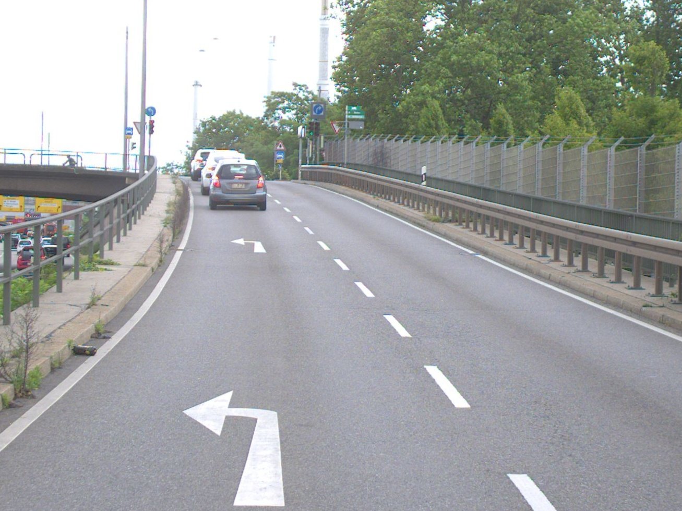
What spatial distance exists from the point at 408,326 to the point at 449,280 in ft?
26.9

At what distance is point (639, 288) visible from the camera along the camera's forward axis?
87.1 feet

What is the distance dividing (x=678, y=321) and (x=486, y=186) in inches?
1070

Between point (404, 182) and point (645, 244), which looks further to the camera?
point (404, 182)

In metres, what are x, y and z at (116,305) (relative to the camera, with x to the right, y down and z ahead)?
(-2.69, 0.59, 21.39)

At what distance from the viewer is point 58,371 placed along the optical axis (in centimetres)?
1442

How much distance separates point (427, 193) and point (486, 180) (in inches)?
301

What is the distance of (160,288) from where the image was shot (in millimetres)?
26022

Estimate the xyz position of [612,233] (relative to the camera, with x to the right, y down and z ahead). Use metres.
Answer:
(4.30, -0.34, 28.29)

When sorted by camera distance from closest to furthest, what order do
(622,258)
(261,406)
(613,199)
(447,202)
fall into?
(261,406)
(622,258)
(613,199)
(447,202)

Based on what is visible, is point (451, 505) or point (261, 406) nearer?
point (451, 505)

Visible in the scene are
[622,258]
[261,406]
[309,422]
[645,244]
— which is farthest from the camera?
[622,258]

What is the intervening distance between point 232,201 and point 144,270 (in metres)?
28.0

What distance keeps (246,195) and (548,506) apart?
1825 inches

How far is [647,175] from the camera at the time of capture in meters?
30.6

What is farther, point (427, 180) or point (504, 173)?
point (427, 180)

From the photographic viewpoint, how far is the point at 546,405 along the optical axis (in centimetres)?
1360

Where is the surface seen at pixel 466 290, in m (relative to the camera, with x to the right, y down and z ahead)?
(1.88, 0.52, 26.69)

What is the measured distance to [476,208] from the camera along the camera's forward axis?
45755 millimetres

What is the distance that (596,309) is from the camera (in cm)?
2382

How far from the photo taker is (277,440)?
11381 mm

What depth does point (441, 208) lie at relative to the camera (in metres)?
48.9

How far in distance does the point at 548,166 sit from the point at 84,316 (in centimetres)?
2247
